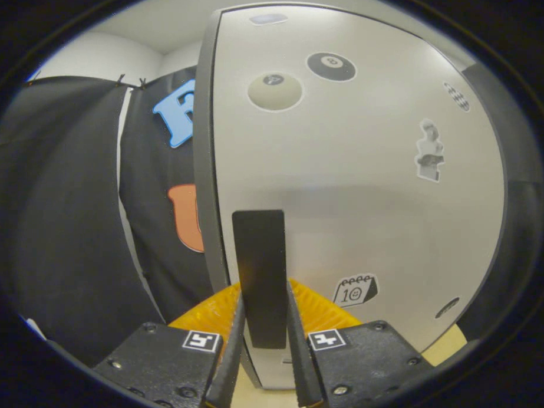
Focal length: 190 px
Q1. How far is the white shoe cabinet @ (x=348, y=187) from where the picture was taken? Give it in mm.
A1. Its depth is about 151 mm.

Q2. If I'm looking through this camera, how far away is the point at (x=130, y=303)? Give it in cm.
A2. Somewhere near 56.5 cm.

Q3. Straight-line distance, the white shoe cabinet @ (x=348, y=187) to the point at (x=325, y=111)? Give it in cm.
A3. 8.1 cm

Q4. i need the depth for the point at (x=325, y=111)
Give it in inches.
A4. Maybe 5.8 in.

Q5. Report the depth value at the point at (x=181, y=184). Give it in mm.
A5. It's 691 mm away.

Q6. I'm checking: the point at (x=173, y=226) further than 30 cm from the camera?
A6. Yep

